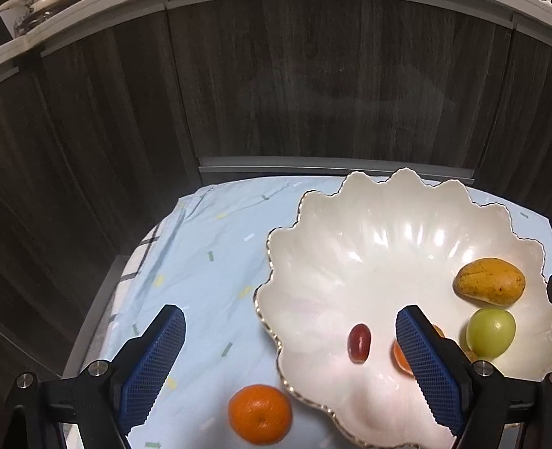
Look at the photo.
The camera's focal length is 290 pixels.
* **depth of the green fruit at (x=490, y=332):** 18.4 cm
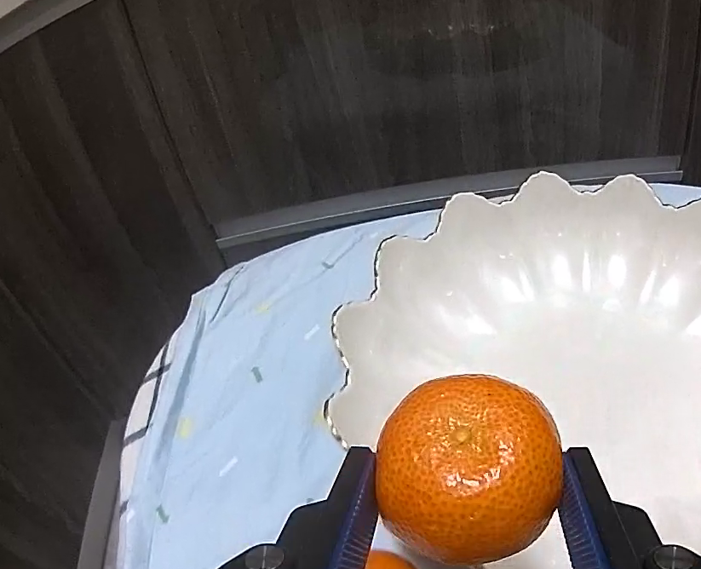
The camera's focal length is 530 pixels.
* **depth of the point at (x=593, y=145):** 54.1 cm
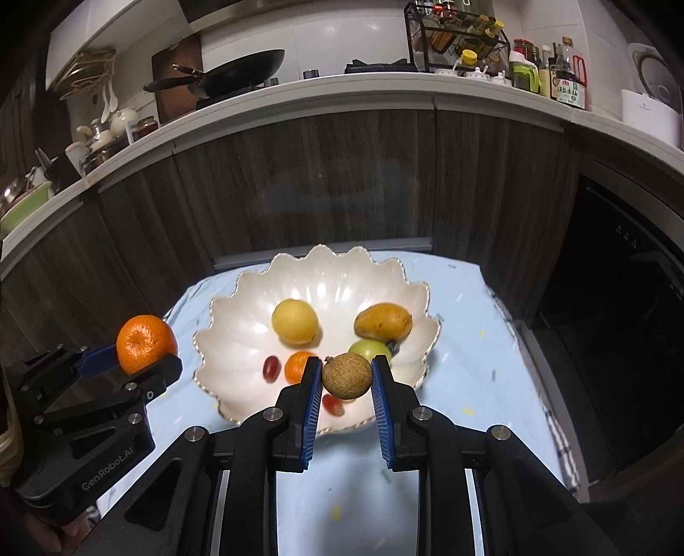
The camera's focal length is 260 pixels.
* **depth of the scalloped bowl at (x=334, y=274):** 39.2 cm
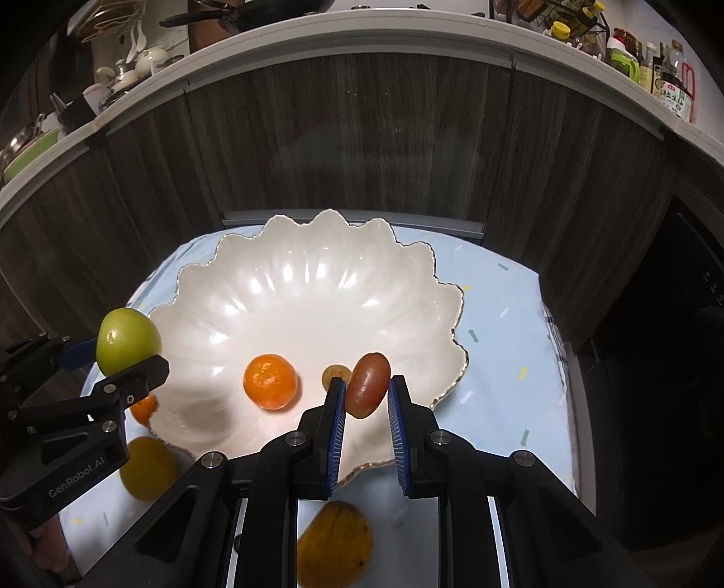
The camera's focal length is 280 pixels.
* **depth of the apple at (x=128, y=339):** 11.2 cm
